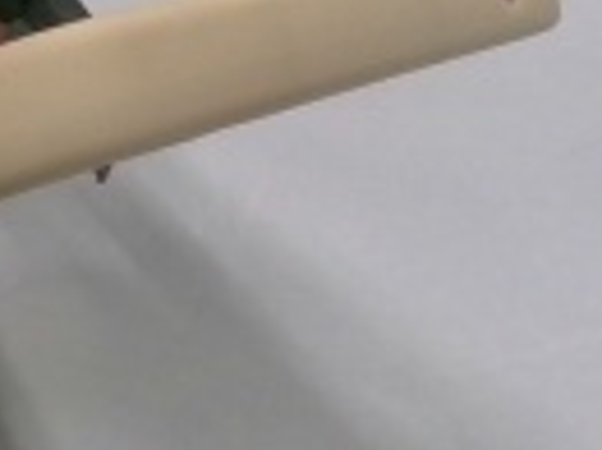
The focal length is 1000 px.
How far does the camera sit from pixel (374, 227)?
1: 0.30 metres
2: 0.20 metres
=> 1
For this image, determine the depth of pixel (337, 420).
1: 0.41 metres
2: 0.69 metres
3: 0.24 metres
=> 3
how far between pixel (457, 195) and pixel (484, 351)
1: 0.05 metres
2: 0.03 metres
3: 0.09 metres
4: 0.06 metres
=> 4
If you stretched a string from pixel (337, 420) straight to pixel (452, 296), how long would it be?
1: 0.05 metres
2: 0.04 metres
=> 1
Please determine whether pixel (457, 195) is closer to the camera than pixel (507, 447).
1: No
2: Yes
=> 1
